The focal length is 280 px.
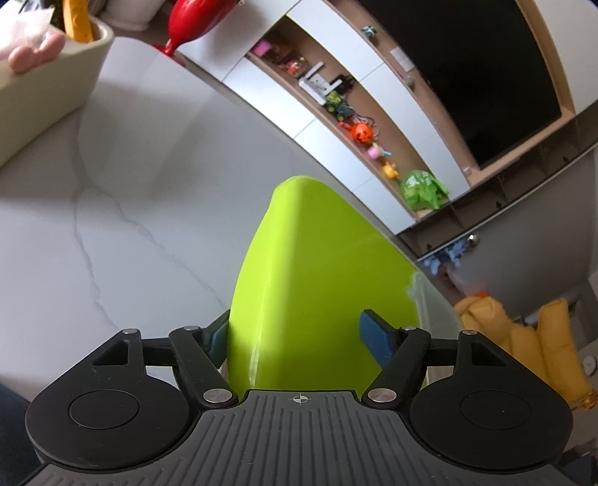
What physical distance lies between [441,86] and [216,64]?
1.356m

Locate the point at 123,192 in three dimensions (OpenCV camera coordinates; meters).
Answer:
(-0.189, -0.060, 0.260)

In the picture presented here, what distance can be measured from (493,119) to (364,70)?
974 millimetres

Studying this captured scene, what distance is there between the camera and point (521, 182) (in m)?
1.686

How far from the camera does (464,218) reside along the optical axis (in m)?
2.067

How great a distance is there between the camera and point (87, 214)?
218mm

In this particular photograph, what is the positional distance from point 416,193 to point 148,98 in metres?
1.890

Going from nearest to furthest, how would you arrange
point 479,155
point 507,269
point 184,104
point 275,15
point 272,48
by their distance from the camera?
point 184,104 < point 275,15 < point 272,48 < point 479,155 < point 507,269

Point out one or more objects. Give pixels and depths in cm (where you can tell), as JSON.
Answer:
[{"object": "lime-green box", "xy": [317, 284]}, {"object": "cream oval container", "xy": [56, 82]}, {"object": "white marble-look table", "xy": [123, 209], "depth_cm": 25.3}]

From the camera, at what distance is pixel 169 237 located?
28.5cm

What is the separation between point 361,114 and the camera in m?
1.753

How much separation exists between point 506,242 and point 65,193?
3.196 m

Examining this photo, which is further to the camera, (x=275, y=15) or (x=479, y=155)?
(x=479, y=155)

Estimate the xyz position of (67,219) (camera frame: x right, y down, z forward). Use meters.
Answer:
(-0.218, -0.026, 0.198)

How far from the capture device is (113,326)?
0.201 metres

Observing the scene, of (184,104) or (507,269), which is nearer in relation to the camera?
(184,104)

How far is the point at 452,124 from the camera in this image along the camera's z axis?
156.7 centimetres

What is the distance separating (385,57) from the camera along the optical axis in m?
1.333
